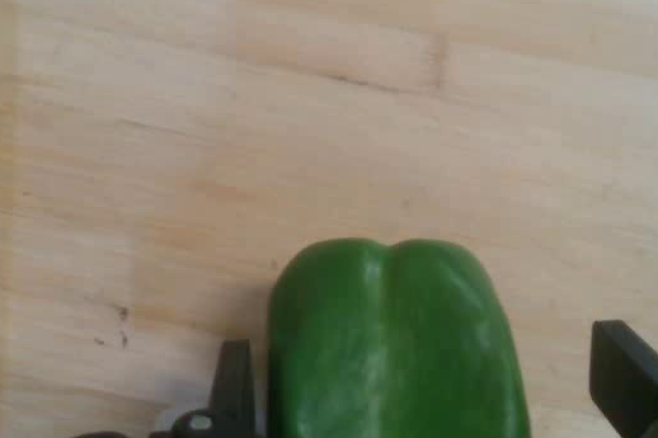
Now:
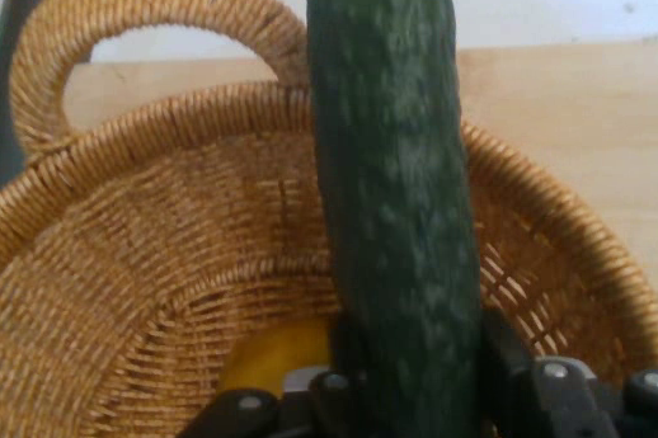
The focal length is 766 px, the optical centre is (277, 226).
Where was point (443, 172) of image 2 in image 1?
out of view
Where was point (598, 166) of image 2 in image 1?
out of view
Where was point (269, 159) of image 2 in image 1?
out of view
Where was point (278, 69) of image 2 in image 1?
out of view
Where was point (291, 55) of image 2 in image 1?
out of view
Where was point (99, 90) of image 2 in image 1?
out of view
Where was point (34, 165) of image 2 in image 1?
out of view
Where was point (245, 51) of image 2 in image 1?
out of view
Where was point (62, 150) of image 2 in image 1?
out of view
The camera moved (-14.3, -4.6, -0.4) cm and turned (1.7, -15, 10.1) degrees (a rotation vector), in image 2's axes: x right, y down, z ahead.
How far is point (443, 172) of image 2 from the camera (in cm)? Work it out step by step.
In image 1: out of view, so can't triangulate
Estimated depth ~ 15.9 cm
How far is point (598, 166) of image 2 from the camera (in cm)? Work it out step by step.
In image 1: out of view, so can't triangulate
Estimated depth ~ 28.8 cm
